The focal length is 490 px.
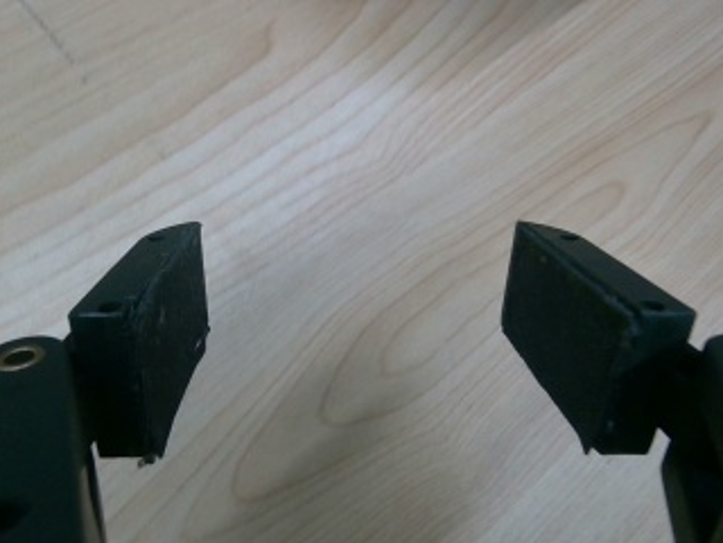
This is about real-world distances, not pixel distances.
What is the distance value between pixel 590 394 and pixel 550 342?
14mm

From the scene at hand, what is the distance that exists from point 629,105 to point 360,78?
9.9 cm

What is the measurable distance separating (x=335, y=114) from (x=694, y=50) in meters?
0.14

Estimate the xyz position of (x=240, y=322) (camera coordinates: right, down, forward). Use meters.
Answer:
(-0.036, 0.015, 0.145)

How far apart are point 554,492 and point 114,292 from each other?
4.81 inches

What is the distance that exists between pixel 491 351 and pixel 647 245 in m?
0.07

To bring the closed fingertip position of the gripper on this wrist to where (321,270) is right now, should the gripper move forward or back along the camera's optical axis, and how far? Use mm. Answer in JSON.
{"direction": "forward", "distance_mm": 41}

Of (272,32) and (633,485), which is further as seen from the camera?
(272,32)

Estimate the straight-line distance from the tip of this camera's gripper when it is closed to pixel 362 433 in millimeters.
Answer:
49

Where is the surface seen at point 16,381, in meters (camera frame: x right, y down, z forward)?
(-0.047, 0.015, 0.063)

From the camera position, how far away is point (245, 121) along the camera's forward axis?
0.563 ft

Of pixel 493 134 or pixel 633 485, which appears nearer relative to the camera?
pixel 633 485

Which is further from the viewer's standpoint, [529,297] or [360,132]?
[360,132]

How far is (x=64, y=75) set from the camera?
173mm

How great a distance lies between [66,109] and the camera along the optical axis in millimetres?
167

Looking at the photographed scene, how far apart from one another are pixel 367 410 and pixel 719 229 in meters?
0.13

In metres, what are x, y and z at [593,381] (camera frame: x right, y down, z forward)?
(0.037, 0.018, 0.082)

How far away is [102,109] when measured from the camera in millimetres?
169

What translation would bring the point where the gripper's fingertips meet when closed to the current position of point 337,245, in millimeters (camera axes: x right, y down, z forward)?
(-9, -10, 45)

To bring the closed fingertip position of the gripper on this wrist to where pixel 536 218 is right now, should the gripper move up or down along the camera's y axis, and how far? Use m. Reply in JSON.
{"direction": "up", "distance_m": 0.020}

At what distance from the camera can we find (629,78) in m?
0.19

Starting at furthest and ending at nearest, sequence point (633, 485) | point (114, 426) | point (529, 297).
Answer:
point (633, 485), point (529, 297), point (114, 426)

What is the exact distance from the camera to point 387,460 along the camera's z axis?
5.28 inches

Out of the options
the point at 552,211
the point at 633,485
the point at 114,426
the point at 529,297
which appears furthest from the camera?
the point at 552,211

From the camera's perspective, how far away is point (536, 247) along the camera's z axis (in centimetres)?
9.9

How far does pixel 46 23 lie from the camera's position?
181mm

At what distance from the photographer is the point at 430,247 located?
0.523ft
